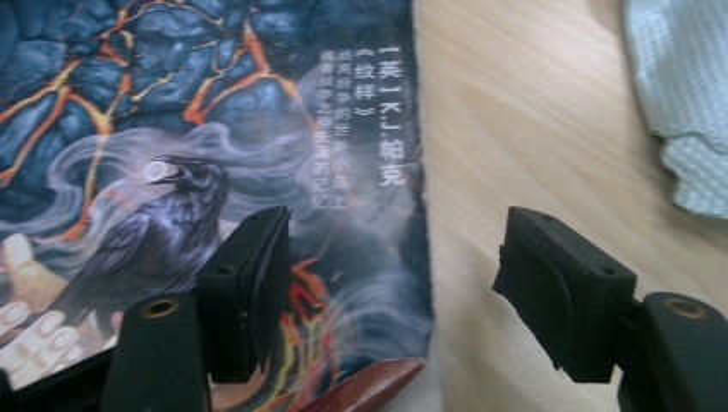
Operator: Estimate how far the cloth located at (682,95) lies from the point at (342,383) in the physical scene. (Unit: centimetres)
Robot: Approx. 14.4 cm
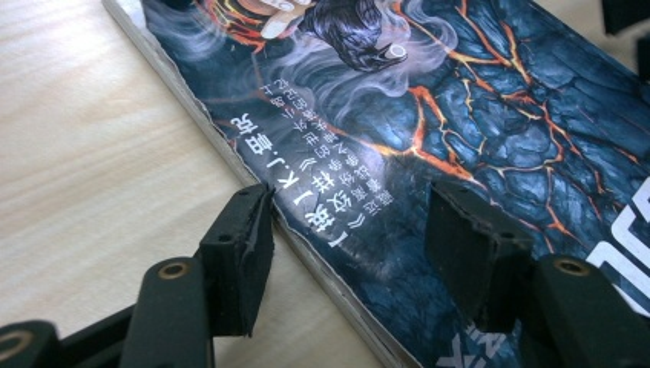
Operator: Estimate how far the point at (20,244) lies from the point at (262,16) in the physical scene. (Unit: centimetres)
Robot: Approx. 11.7 cm
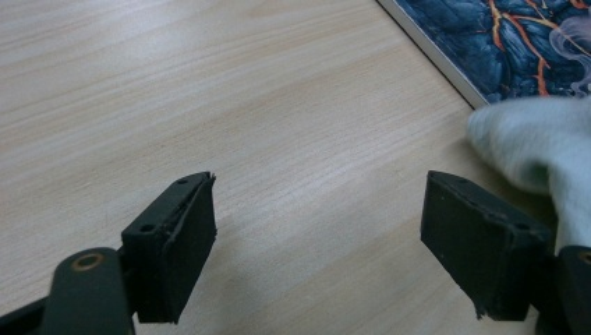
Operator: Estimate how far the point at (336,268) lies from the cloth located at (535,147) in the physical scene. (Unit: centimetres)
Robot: Approx. 8.5 cm
